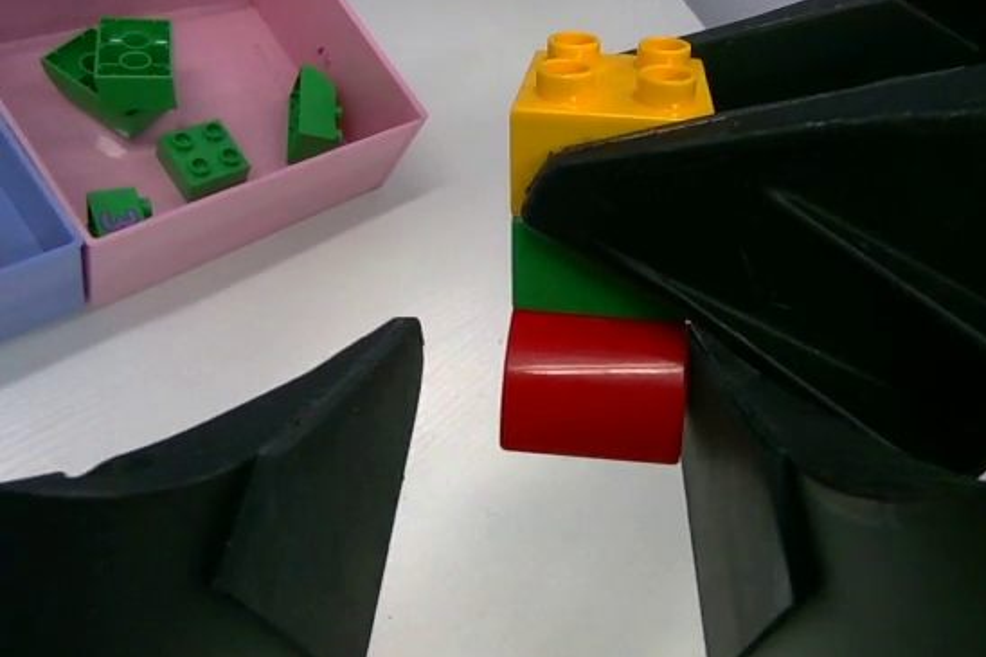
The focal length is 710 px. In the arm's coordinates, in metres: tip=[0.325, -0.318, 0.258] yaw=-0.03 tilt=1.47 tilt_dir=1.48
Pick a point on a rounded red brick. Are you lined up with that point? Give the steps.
Rounded red brick: pixel (594, 386)
Spot straight below the gripper: (542, 335)
Error right in the picture ≈ -0.005 m (as if seen from straight overhead; perspective puts the point's pixel right of the landing spot)
Error up in the picture ≈ -0.023 m
Picture right, in the arm's axes = (cos(yaw), sin(yaw)) = (cos(-0.03), sin(-0.03)) = (1.000, -0.030)
Picture up, in the arm's axes = (-sin(yaw), cos(yaw)) = (0.030, 1.000)
Move = error right × picture right + error up × picture up = -0.005 × (1.000, -0.030) + (-0.023) × (0.030, 1.000) = (-0.006, -0.023) m
New position = tip + move = (0.325, -0.318) + (-0.006, -0.023) = (0.319, -0.341) m
Length of the move = √((-0.006)² + (-0.023)²) = 0.024 m
Lined up (within 0.02 m)? 0.024 ≥ 0.02, so no
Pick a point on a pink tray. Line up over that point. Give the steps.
Pink tray: pixel (252, 218)
Spot straight below the gripper: (542, 335)
Error right in the picture ≈ -0.056 m
Error up in the picture ≈ 0.131 m
Picture right, in the arm's axes = (cos(yaw), sin(yaw)) = (cos(-0.03), sin(-0.03)) = (1.000, -0.030)
Picture up, in the arm's axes = (-sin(yaw), cos(yaw)) = (0.030, 1.000)
Move = error right × picture right + error up × picture up = -0.056 × (1.000, -0.030) + 0.131 × (0.030, 1.000) = (-0.052, 0.133) m
New position = tip + move = (0.325, -0.318) + (-0.052, 0.133) = (0.273, -0.185) m
Length of the move = √((-0.052)² + 0.133²) = 0.143 m
Lined up before the move (within 0.02 m)? 0.143 ≥ 0.02, so no
